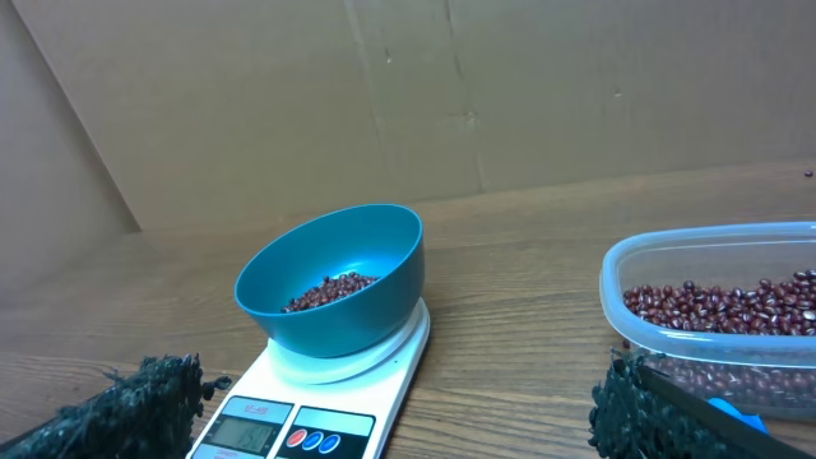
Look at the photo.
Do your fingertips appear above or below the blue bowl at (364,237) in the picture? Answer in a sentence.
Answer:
In the picture, the fingertips are below the blue bowl at (364,237).
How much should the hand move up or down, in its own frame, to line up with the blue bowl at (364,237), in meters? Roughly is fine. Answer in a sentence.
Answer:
The gripper's vertical error to the blue bowl at (364,237), expressed in its own frame, is 0.12 m down.
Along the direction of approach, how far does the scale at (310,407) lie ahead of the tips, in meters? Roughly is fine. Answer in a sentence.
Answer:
The forward offset of the scale at (310,407) from the gripper's fingertips along the gripper's pointing direction is 0.16 m.
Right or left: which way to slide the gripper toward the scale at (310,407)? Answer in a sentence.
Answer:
Relative to my fingers, the scale at (310,407) is on my left.
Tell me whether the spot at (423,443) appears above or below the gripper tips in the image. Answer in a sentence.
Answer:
In the image, the spot at (423,443) is below the gripper tips.
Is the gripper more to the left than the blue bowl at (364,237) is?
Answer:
no
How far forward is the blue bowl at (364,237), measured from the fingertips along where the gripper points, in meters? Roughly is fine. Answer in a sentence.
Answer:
The remaining forward travel before the fingers are even with the blue bowl at (364,237) is 0.32 m.
